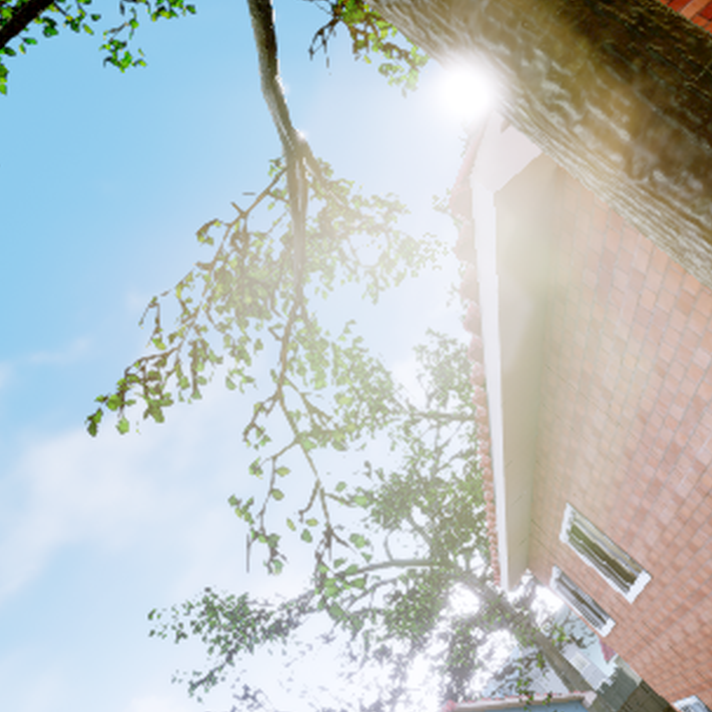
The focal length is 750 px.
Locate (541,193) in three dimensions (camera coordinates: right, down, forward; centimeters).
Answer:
(128, -111, 490)

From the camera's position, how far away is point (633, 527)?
8871mm

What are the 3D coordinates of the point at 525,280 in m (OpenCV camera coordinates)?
(1.34, -0.60, 5.70)

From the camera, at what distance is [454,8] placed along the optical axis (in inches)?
80.3

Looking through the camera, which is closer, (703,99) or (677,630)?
(703,99)

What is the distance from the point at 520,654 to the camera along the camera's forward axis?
65.9 meters

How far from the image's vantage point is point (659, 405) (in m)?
6.10

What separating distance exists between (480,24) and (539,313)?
15.3 ft

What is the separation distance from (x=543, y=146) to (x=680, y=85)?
1.51ft

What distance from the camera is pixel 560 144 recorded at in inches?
78.4

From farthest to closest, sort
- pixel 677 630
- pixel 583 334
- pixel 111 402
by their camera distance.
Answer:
pixel 677 630 > pixel 111 402 > pixel 583 334

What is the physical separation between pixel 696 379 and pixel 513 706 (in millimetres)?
24996

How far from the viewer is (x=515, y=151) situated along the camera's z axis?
4546 millimetres

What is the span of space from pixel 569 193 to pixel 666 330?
1236mm

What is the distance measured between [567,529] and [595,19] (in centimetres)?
1045

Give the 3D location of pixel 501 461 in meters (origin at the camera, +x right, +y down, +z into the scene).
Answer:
(1.77, 1.21, 8.90)

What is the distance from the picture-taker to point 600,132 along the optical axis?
1.84 meters

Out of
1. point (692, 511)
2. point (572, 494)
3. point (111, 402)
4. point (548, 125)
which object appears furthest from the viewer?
point (572, 494)

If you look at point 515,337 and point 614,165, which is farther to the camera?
point 515,337

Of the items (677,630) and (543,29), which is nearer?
(543,29)

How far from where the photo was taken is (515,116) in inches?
82.0

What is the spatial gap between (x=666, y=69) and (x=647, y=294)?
11.7ft

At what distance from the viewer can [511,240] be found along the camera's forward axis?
16.5 feet
